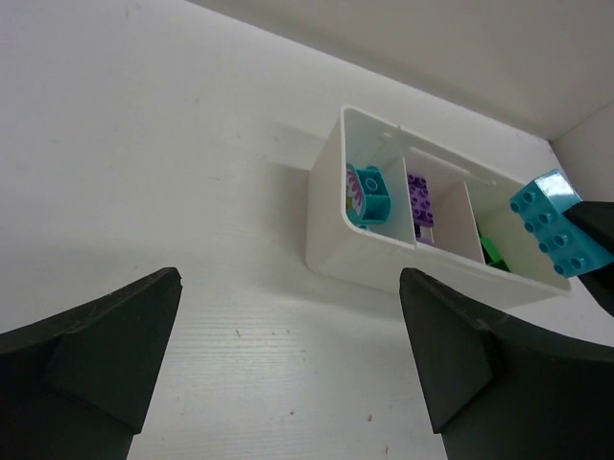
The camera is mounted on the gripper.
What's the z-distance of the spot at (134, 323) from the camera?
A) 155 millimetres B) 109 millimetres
B)
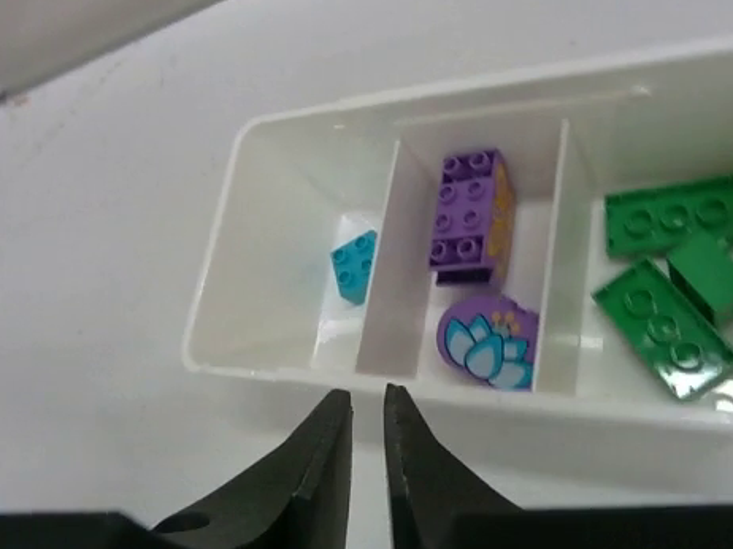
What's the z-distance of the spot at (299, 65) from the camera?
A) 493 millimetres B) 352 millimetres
A)
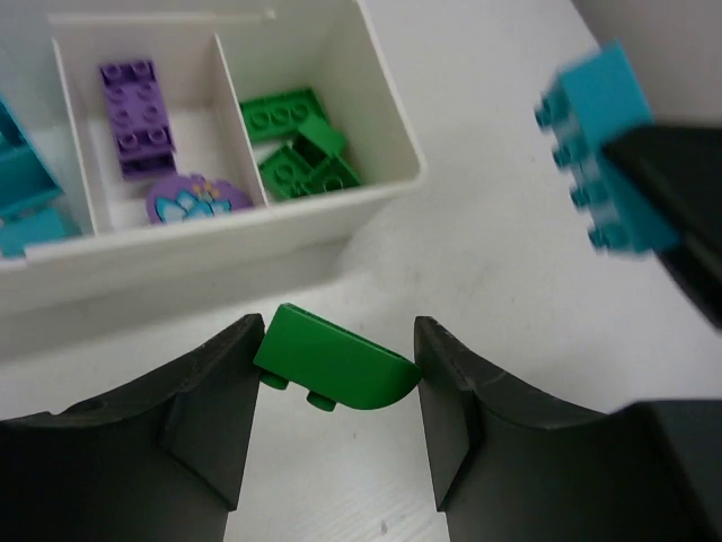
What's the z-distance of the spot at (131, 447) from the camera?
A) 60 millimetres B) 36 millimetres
A)
